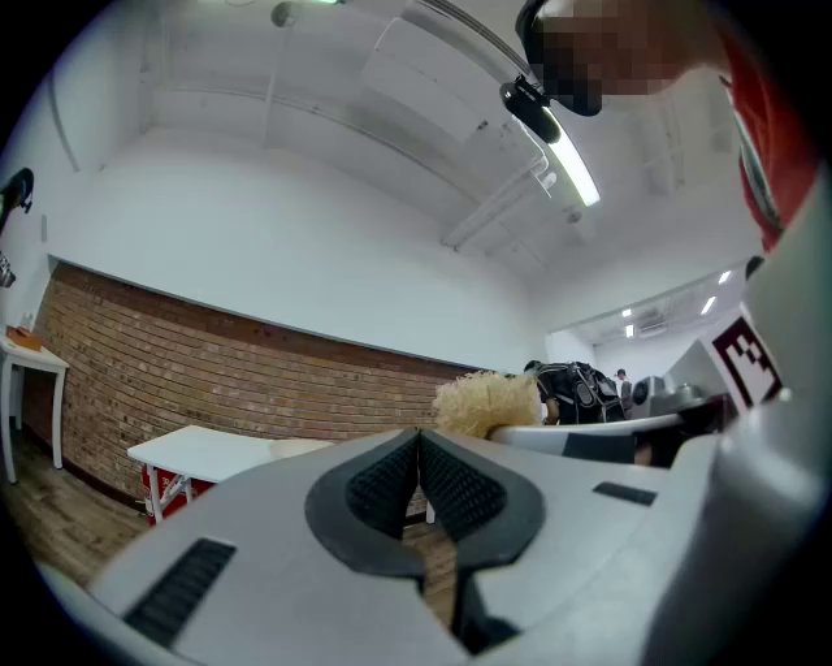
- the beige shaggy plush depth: 10cm
